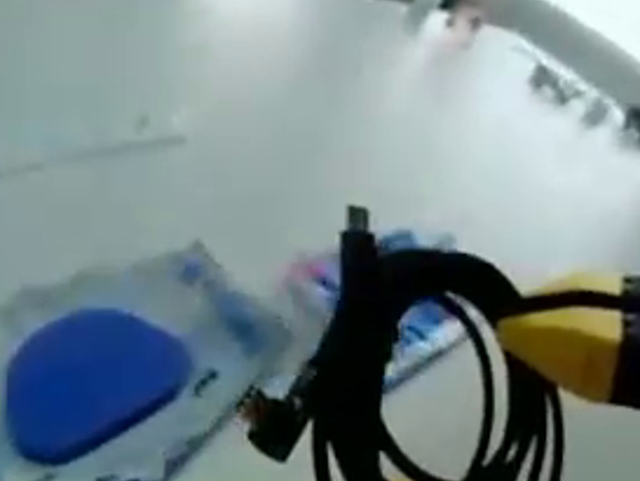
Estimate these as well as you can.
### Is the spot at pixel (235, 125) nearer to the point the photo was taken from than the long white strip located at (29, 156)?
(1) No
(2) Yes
1

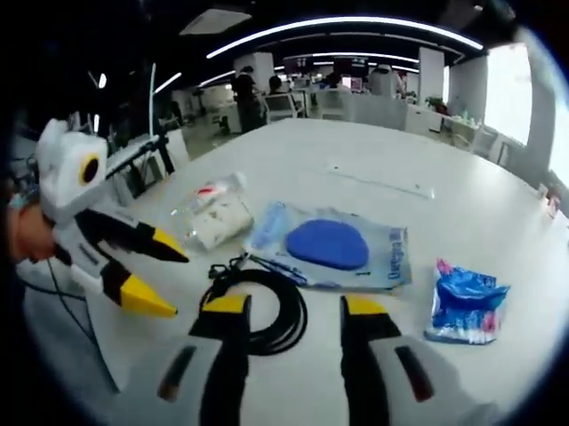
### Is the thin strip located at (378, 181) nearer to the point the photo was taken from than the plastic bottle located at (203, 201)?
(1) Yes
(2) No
2

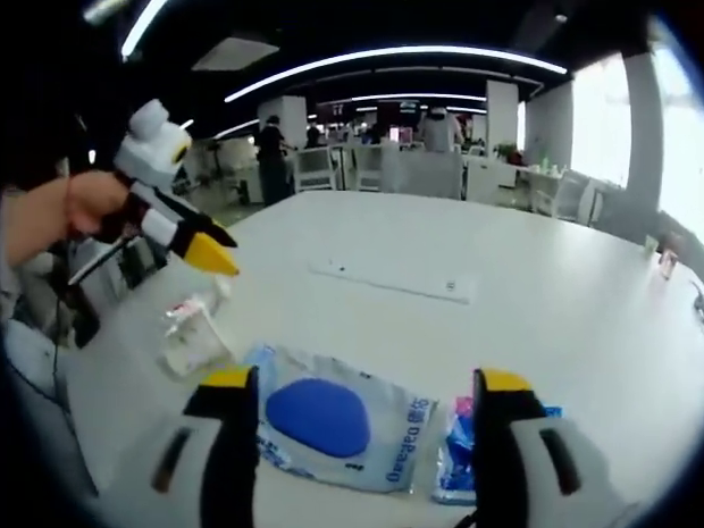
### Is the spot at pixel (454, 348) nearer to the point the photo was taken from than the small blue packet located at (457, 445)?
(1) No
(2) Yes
1

